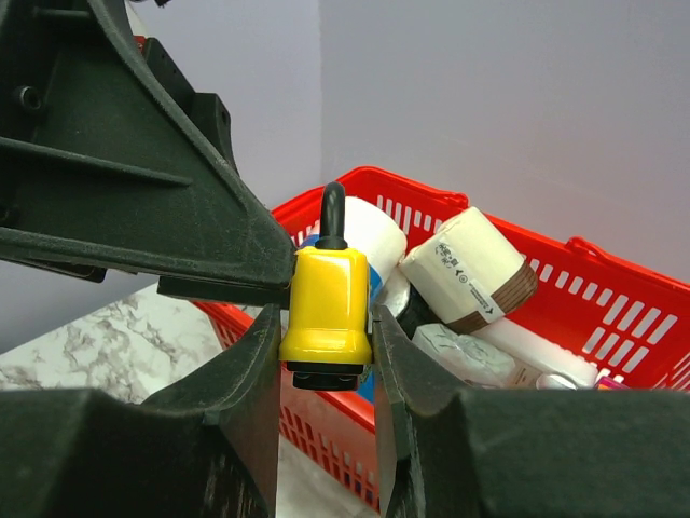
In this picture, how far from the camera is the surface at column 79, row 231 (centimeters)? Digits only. 11
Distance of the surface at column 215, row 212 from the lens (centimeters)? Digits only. 11
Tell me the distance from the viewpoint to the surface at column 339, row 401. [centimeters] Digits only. 31
